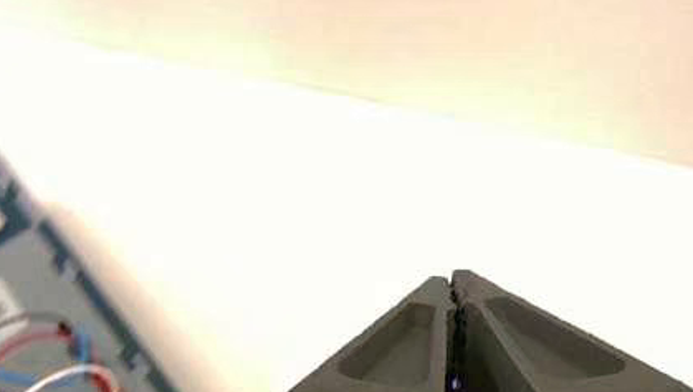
Report the depth value at point (230, 184).
681 millimetres
Give me the direct distance from point (207, 151) to point (659, 305).
441 millimetres
Is point (161, 268) less than 300 millimetres away from where the picture was taken? (yes/no)
no
What's farther from the viewpoint: point (207, 151) or point (659, 305)?
point (207, 151)
What is the distance between the camera and point (445, 229)?
628 millimetres
